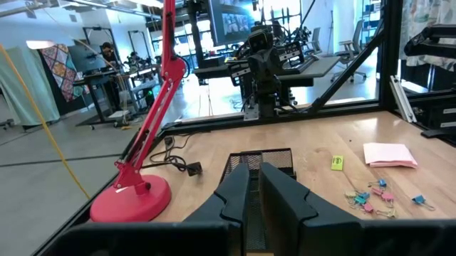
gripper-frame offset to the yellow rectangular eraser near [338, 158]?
Right: 8.7 in, down: 6.7 in and forward: 13.6 in
